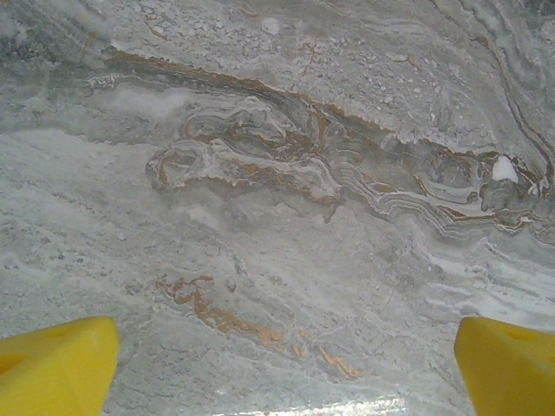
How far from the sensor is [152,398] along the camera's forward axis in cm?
16.3

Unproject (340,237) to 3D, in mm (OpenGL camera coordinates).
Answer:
(33, -17, -195)

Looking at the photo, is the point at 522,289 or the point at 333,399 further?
the point at 522,289

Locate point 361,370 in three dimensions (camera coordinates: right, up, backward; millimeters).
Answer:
(45, -92, -192)

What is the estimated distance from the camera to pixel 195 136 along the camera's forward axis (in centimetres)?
17.8

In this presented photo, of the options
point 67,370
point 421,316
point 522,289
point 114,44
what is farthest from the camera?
point 522,289

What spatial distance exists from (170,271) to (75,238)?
4.7 centimetres

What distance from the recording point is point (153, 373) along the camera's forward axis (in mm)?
164

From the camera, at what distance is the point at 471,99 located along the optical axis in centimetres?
22.7

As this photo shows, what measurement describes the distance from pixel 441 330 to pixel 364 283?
6.0cm

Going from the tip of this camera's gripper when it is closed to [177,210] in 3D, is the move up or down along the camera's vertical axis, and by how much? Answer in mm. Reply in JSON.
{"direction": "up", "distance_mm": 34}

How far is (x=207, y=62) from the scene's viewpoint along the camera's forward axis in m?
0.183

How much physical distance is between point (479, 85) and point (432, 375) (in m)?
0.192

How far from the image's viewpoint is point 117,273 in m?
0.163

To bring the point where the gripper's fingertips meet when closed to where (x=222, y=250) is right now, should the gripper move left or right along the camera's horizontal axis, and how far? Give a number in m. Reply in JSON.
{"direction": "left", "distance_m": 0.032}

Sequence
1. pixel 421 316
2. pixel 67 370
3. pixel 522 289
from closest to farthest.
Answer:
pixel 67 370
pixel 421 316
pixel 522 289

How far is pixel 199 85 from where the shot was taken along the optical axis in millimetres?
181

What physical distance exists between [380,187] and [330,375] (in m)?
0.111

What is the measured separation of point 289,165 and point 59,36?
0.429 feet

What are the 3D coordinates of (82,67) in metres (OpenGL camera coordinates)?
(-0.099, 0.070, -0.167)

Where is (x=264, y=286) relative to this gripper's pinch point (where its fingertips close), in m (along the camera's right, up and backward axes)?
(-0.010, -0.006, -0.089)

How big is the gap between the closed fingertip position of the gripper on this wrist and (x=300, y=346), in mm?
99

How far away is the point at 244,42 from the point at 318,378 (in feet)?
0.623

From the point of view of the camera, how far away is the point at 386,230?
203mm

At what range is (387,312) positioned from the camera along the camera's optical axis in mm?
199

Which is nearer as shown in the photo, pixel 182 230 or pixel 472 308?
pixel 182 230

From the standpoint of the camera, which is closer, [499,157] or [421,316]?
[421,316]
